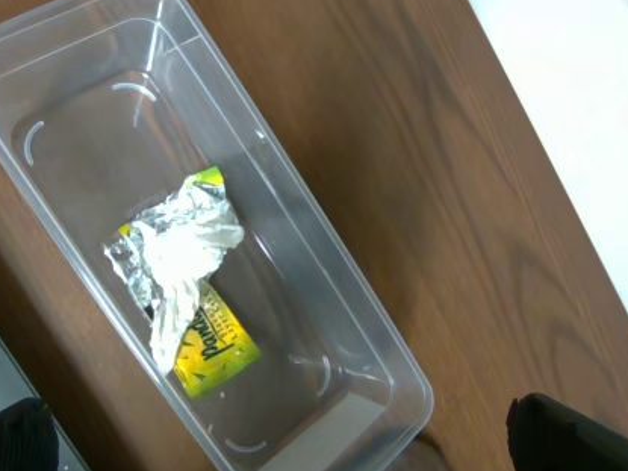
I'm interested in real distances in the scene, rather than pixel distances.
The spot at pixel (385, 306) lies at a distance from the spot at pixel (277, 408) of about 4.9 inches.
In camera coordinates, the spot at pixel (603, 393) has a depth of 20.6 inches.
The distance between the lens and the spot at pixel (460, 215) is 18.7 inches.
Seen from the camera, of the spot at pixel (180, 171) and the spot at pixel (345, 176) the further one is the spot at pixel (345, 176).
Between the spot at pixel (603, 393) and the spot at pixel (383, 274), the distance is 11.3 inches.
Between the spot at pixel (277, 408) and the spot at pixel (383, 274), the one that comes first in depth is the spot at pixel (277, 408).
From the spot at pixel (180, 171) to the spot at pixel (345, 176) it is 5.6 inches.
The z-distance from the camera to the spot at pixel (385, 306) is 16.8 inches.
